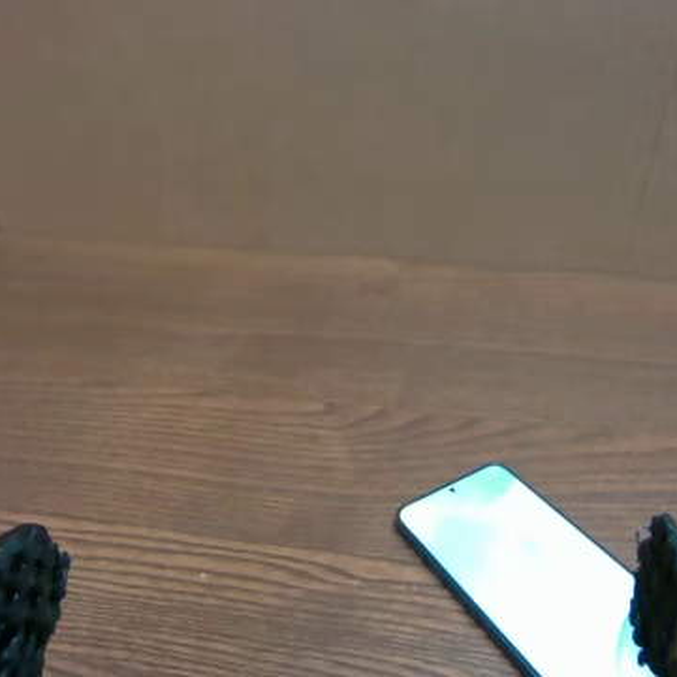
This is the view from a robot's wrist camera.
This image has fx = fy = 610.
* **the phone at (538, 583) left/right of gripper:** Right.
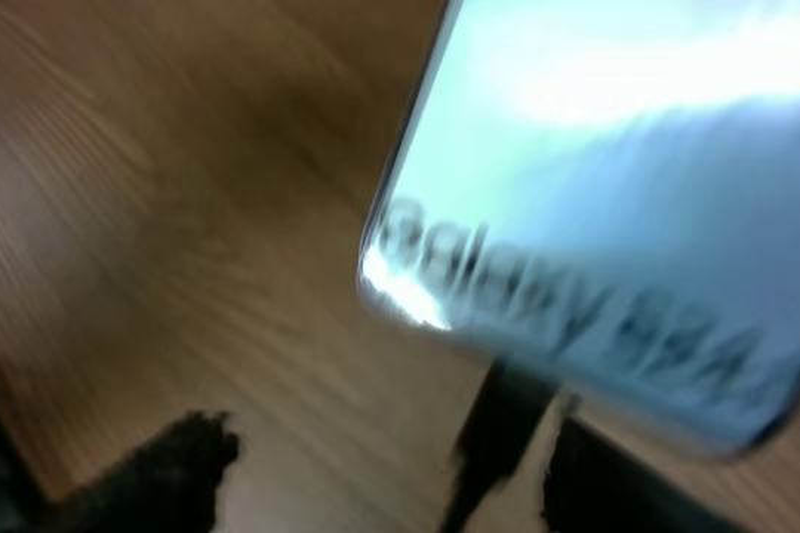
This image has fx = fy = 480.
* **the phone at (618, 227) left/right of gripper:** Right.
